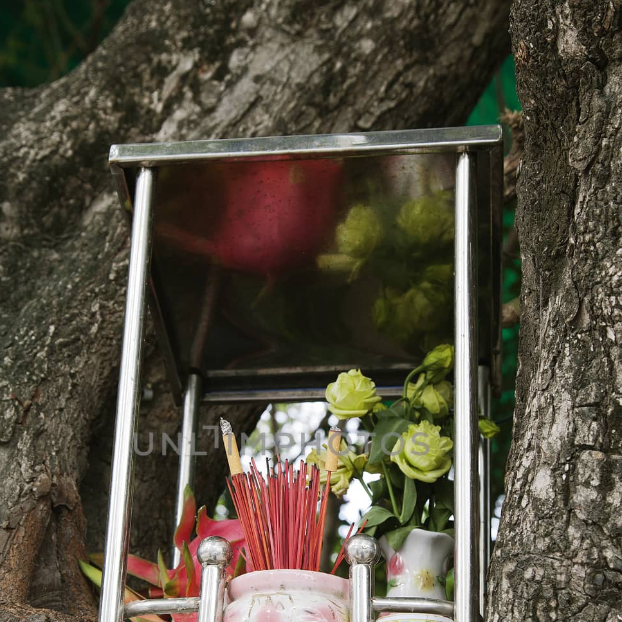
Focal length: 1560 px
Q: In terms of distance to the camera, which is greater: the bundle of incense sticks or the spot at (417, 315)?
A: spot at (417, 315)
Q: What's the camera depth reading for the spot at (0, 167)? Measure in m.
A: 1.68
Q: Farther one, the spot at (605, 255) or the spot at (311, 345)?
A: spot at (311, 345)
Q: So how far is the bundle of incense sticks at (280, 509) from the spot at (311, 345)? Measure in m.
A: 0.31
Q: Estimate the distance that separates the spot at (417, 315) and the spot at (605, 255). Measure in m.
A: 0.38
